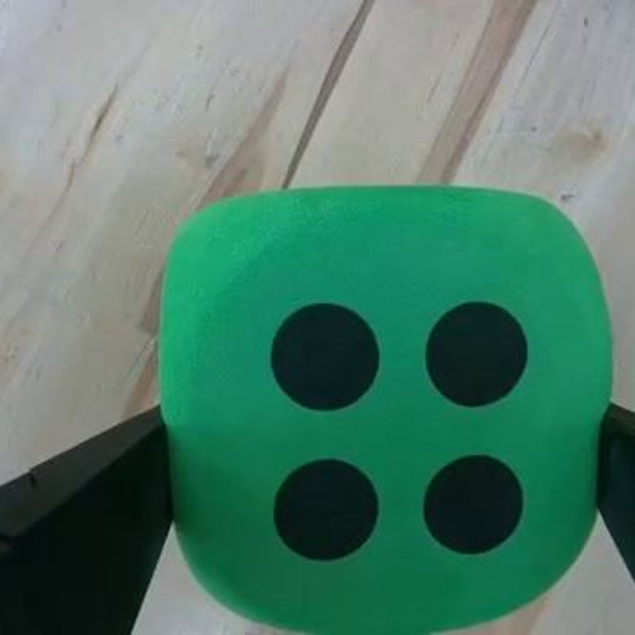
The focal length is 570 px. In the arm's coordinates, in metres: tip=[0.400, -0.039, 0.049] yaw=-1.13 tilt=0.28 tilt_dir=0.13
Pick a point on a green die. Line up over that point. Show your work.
Green die: at (387, 341)
Where the gripper would land: (387, 421)
Offset right in the image ≈ -0.004 m
Offset up in the image ≈ 0.017 m
Image right, in the arm's axes = (cos(yaw), sin(yaw)) = (cos(-1.13), sin(-1.13)) = (0.427, -0.904)
Image up, in the arm's axes = (-sin(yaw), cos(yaw)) = (0.904, 0.427)
Move = offset right · image right + offset up · image up = -0.004 · (0.427, -0.904) + 0.017 · (0.904, 0.427) = (0.014, 0.011) m
Target = tip + move = (0.400, -0.039) + (0.014, 0.011) = (0.414, -0.028) m
Distance to move = √(0.014² + 0.011²) = 0.018 m
Lined up before the move (within 0.02 m)? 0.018 < 0.02, so yes
